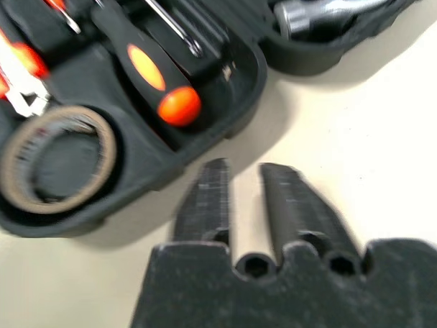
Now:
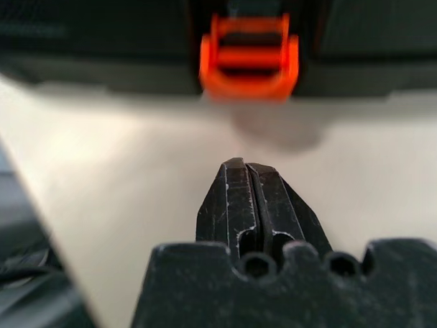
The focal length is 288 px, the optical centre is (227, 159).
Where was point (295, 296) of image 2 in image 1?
on the gripper
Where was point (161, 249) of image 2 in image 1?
on the gripper
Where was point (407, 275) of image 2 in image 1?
on the gripper
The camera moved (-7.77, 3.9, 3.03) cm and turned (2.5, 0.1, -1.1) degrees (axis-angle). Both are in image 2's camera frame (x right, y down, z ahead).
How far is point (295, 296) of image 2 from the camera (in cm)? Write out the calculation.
Same point in image 1: it moves with the camera, so can't triangulate
Depth ≈ 5.2 cm
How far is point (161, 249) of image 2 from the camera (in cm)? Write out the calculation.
Same point in image 1: it moves with the camera, so can't triangulate
Depth ≈ 5.9 cm
